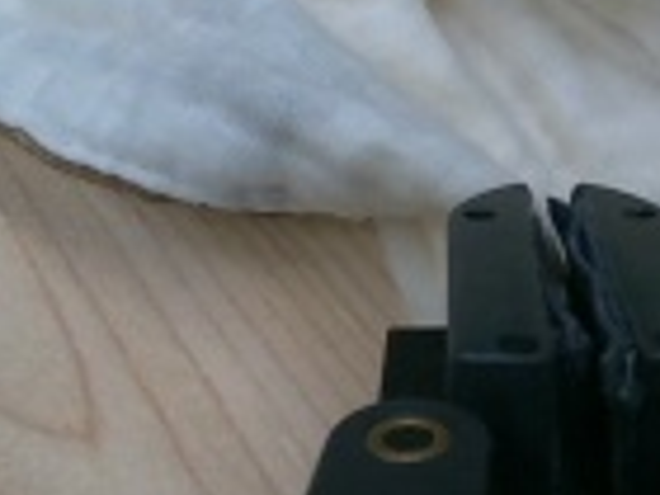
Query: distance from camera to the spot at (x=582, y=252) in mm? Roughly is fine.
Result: Approximately 87 mm.
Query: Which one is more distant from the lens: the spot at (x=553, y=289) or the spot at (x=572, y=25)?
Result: The spot at (x=572, y=25).
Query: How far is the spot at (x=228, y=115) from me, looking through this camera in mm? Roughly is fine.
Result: Approximately 103 mm.
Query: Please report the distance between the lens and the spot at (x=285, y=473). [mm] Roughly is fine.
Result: Approximately 114 mm.
